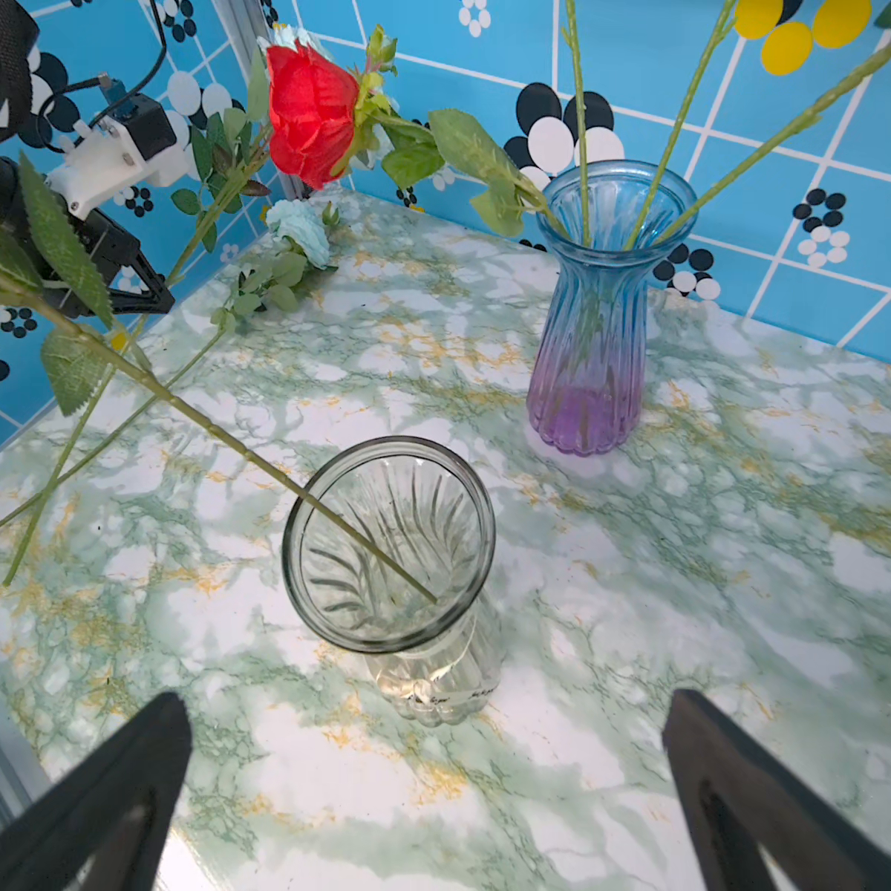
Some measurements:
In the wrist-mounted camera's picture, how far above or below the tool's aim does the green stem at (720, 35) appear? Up 0.152 m.
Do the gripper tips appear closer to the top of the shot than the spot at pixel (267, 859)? Yes.
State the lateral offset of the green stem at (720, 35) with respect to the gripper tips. Right 0.171 m.
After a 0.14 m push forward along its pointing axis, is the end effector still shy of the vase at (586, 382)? Yes.
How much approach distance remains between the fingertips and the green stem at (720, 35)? Around 0.288 m.
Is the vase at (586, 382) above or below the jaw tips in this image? Above.
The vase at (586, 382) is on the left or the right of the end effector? Right.
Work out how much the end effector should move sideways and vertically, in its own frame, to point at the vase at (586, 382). Right 0.137 m / down 0.056 m.
